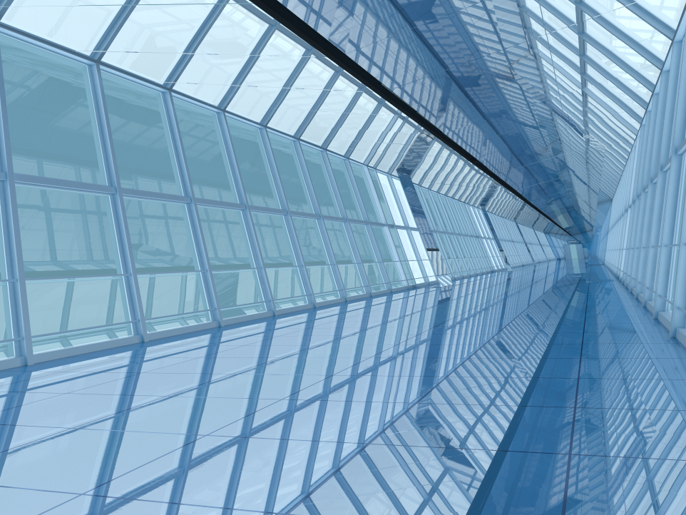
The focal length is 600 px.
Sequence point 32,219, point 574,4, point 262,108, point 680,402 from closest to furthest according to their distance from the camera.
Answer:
point 680,402 → point 574,4 → point 262,108 → point 32,219

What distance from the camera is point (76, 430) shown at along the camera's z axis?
14.1 feet

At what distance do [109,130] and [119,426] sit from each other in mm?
6731

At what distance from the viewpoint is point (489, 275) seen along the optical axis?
32.9m

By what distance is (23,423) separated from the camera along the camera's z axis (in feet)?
15.1

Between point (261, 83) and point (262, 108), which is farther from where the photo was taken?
point (262, 108)

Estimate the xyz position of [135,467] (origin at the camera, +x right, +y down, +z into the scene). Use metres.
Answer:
(-1.03, 0.99, 3.45)

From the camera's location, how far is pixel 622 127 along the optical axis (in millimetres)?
17355

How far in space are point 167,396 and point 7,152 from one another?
4.64 m

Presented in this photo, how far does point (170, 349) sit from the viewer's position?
8.31 meters

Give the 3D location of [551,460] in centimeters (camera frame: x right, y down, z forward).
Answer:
(97, 89, 318)

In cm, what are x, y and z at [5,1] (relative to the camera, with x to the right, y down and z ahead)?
(-417, -305, 690)

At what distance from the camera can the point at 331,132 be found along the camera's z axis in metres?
15.0

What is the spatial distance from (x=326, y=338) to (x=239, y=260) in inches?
1221

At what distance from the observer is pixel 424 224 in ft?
78.6

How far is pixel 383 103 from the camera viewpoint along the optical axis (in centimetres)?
1031

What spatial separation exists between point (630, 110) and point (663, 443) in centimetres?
1408

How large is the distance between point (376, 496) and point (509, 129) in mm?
12603

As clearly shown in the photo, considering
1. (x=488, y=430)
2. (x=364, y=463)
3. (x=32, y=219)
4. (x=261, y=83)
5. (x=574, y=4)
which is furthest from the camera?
(x=32, y=219)

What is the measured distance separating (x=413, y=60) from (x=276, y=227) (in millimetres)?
29951

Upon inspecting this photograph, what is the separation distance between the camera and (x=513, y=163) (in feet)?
62.9

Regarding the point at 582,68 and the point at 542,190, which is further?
the point at 542,190

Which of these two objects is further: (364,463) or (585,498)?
(364,463)
